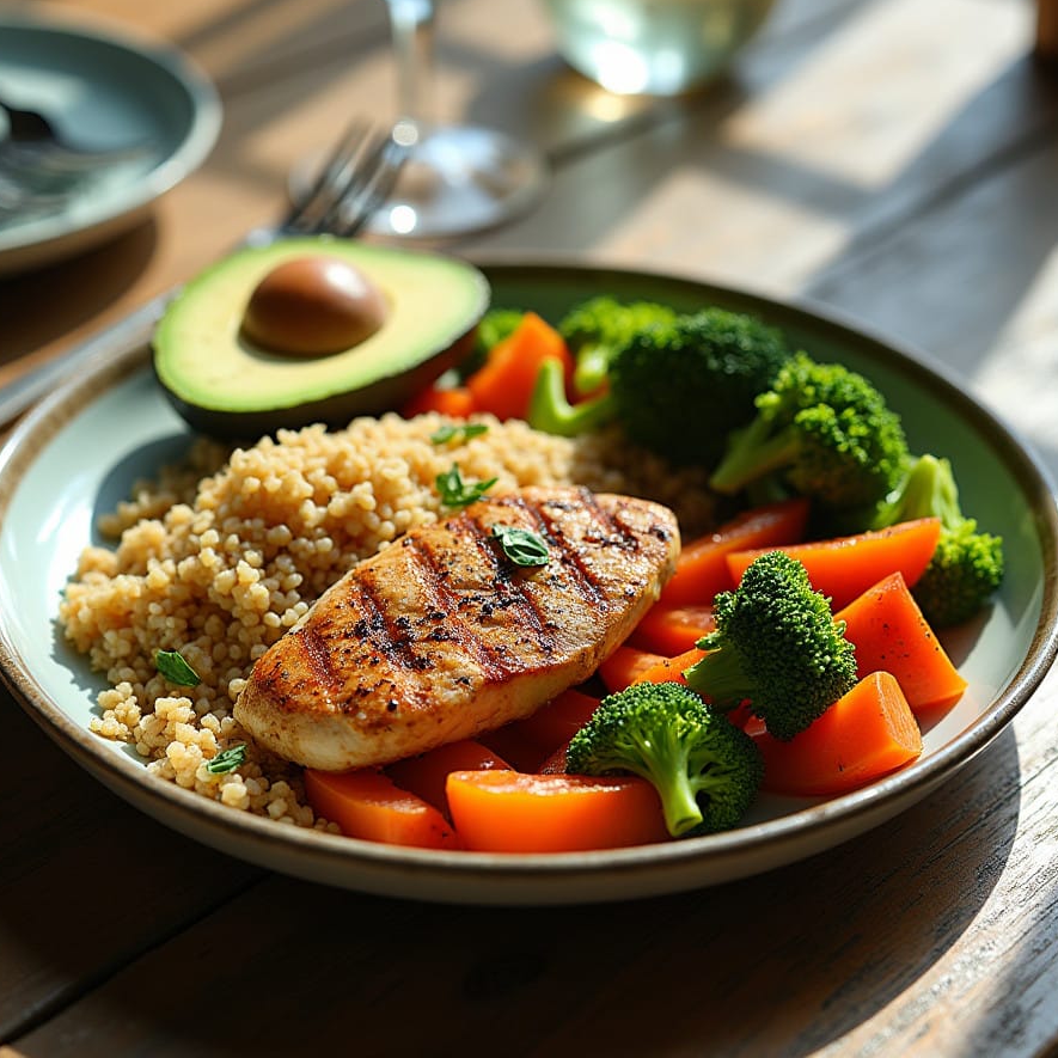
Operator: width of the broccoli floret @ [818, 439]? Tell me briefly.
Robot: Looks like 1.8 in.
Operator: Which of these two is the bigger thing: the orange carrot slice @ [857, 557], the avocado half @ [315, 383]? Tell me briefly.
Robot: The avocado half, I'd say.
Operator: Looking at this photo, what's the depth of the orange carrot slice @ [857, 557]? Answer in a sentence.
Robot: The orange carrot slice @ [857, 557] sits about 23.5 in away.
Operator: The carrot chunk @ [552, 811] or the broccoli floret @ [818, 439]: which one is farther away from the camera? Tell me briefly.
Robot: Looks like the broccoli floret.
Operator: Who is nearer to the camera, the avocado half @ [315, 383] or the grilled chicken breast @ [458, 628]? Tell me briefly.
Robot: The grilled chicken breast, it seems.
